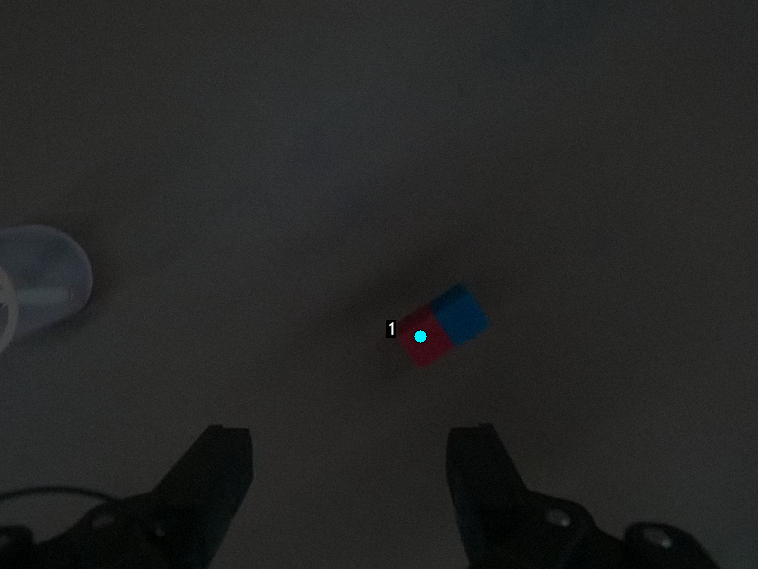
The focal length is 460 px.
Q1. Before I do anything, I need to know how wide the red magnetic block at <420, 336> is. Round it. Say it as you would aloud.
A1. Three centimetres.

